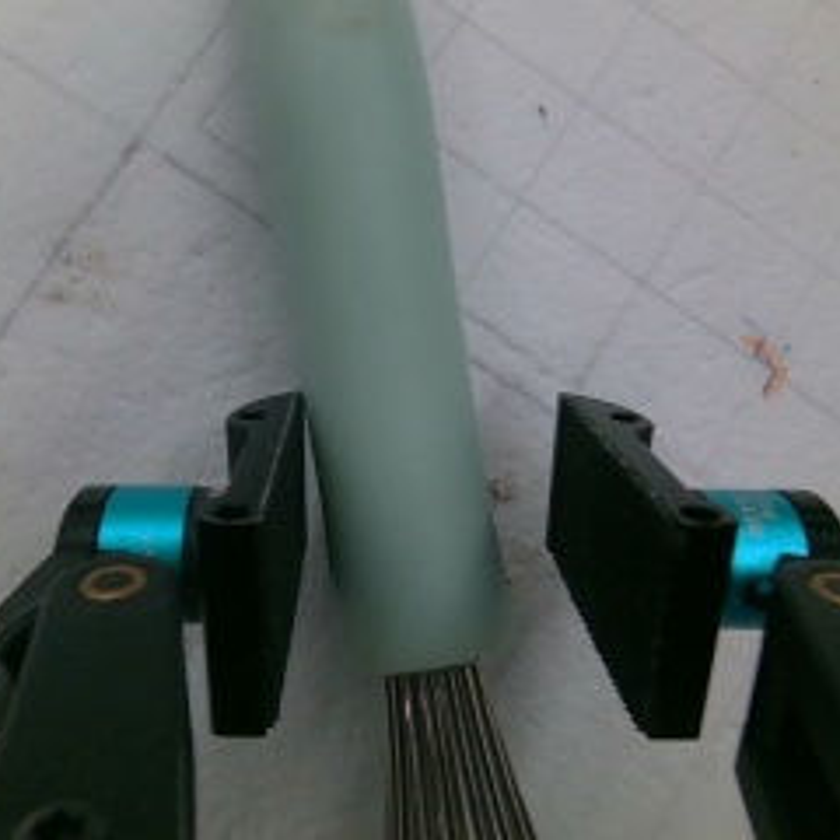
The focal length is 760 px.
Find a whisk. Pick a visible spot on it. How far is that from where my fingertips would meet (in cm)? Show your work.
Where the fingertips would meet: at (421, 470), depth ≈ 11.4 cm
Whisk: at (453, 782), depth ≈ 8.9 cm
Ahead = object depth - fingertip depth = 8.9 - 11.4 = -2.5 cm
Right of the fingertips ≈ 0.2 cm
Down from the fingertips ≈ 3.5 cm
Straight-line distance = sqrt(ahead^2 + right^2 + down^2) = sqrt((-2.5)^2 + 0.2^2 + 3.5^2) = 4.3 cm
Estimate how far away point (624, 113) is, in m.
0.124
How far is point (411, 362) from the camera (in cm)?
9.0
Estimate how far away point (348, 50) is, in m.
0.090
